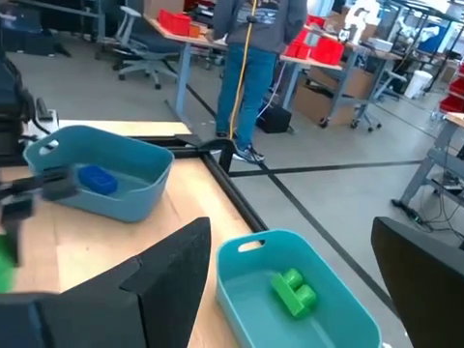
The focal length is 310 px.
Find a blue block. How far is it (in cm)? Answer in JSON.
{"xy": [97, 178], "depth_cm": 53.6}
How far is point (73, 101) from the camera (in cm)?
256.8
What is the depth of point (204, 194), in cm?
61.2
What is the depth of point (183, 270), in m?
0.079
